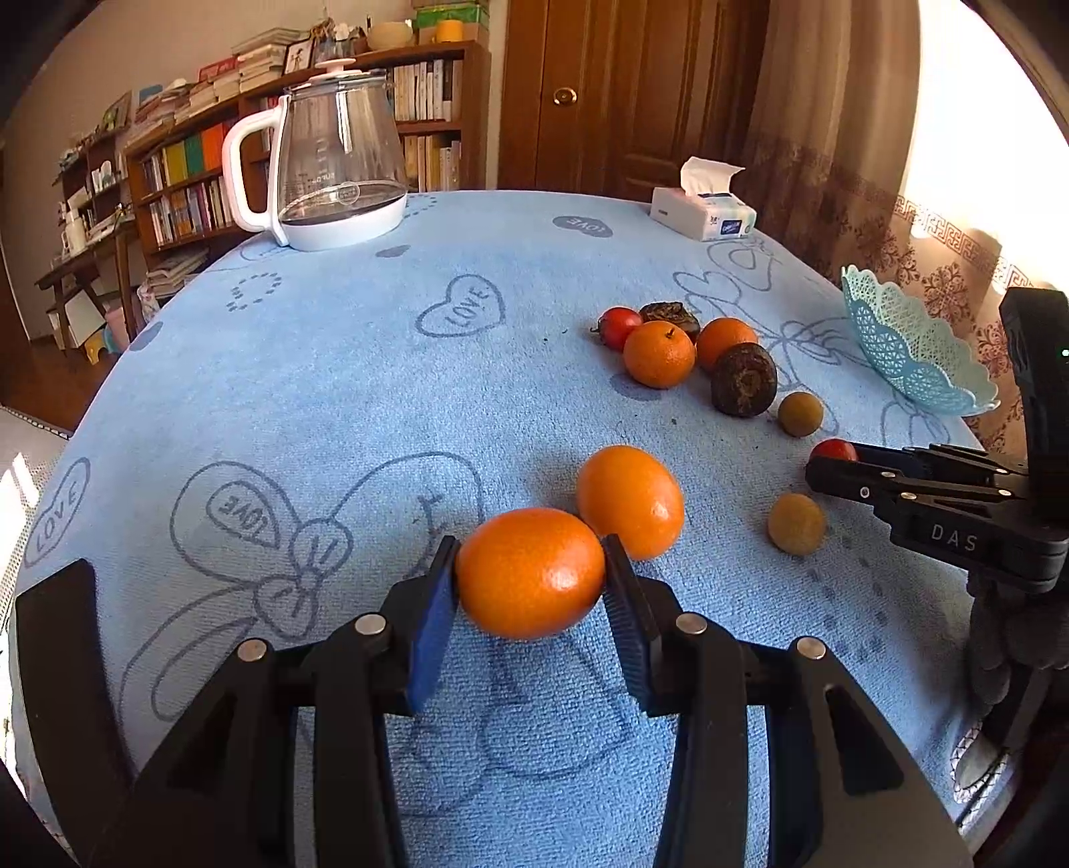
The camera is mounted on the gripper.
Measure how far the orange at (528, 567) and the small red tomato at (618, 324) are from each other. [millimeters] 178 mm
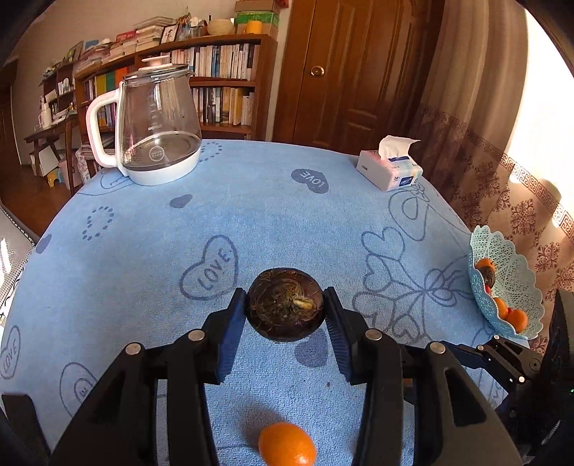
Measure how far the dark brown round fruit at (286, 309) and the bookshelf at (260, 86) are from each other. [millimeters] 1153 mm
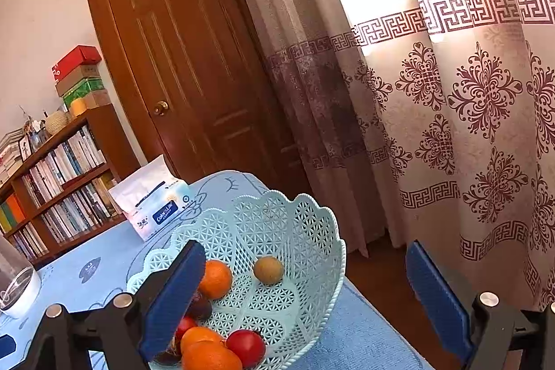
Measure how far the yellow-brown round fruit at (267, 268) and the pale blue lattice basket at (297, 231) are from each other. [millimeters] 45 mm
